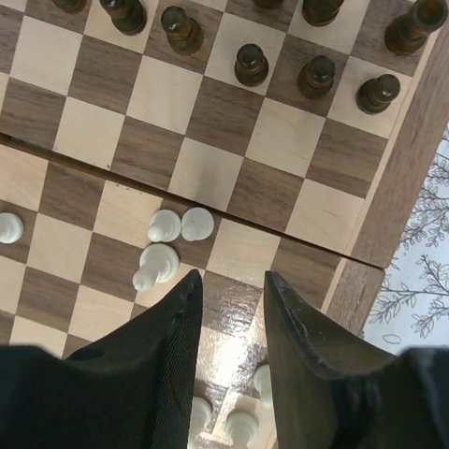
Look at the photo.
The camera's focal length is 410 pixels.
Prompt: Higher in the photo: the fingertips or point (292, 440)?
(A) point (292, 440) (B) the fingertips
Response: B

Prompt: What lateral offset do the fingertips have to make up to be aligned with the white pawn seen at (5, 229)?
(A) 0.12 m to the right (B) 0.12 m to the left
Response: B

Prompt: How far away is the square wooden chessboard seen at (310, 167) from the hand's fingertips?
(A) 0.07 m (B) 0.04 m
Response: A

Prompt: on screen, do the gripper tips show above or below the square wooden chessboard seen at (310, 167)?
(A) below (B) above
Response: A

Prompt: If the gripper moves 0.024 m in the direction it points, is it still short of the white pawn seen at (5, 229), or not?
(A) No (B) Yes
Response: B

